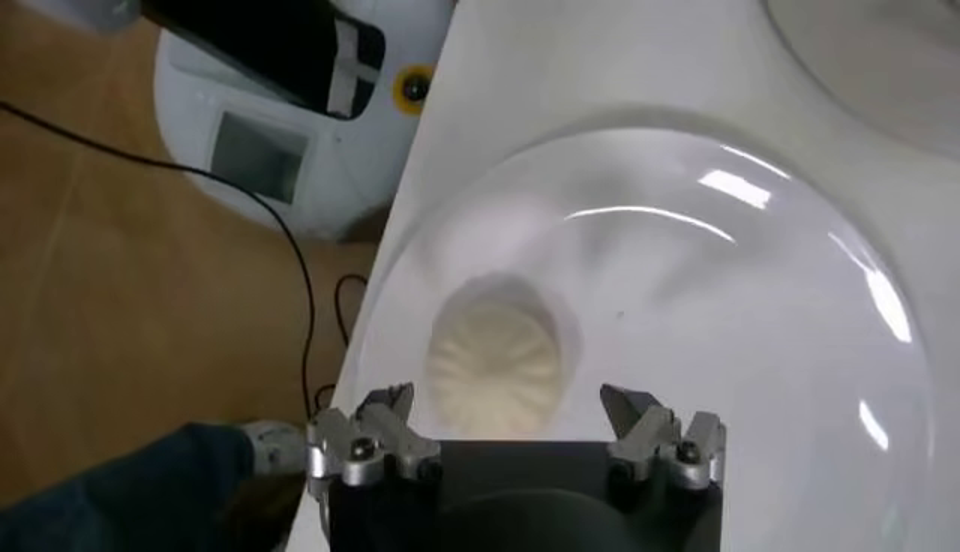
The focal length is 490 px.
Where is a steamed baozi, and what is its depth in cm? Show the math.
Pixel: (494, 356)
Edges: (426, 371), (560, 371)
Size in pixels = 560 - 426 = 134 px
Actual size: about 7.3 cm
Depth = focal length * actual size / size in pixels = 490 * 7.3 / 134 = 26.7 cm
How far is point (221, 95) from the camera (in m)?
0.86
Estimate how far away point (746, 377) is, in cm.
29.0
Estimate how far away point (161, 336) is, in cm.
114.6
